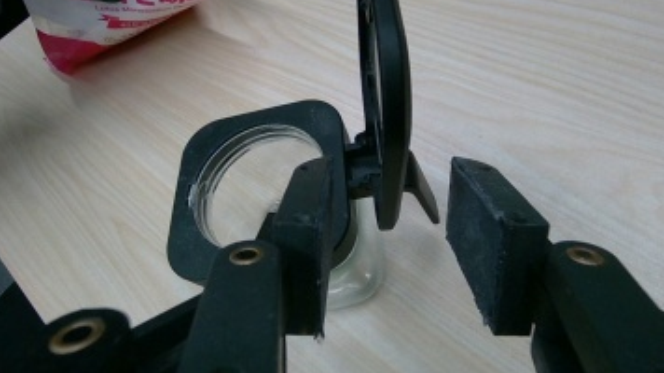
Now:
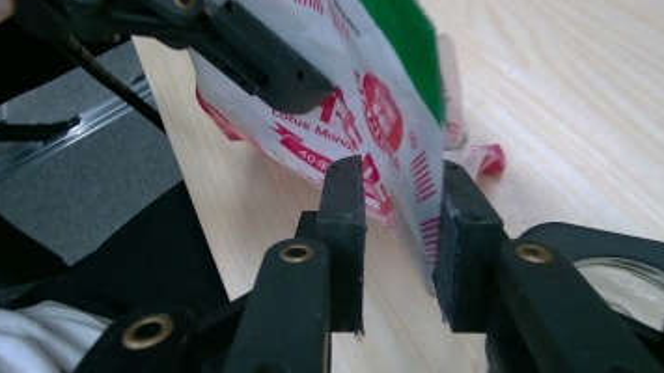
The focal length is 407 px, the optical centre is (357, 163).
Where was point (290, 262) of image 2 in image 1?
on the gripper
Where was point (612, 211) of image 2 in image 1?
hidden
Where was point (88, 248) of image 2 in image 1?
out of view
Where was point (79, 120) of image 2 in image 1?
out of view
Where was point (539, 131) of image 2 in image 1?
[281, 87]
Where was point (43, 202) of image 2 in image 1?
out of view
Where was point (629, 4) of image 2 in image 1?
out of view
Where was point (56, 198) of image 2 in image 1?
out of view
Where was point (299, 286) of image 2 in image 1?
on the gripper
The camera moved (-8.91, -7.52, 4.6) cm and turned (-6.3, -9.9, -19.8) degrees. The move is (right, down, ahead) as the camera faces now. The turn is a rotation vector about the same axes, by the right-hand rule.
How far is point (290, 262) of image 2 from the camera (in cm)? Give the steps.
Match in image 1: it moves with the camera, so can't triangulate
Depth: about 6.8 cm
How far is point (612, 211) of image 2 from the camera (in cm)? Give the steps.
Match in image 1: hidden, so can't triangulate
Depth: about 21.7 cm
